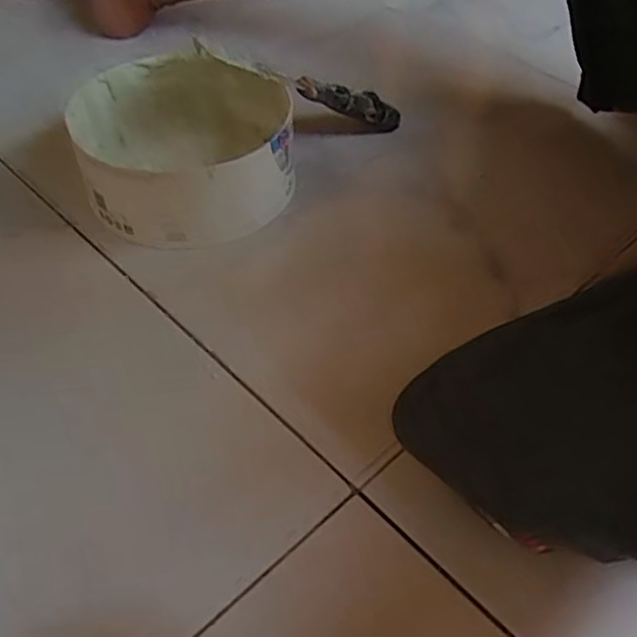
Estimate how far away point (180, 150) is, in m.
0.501
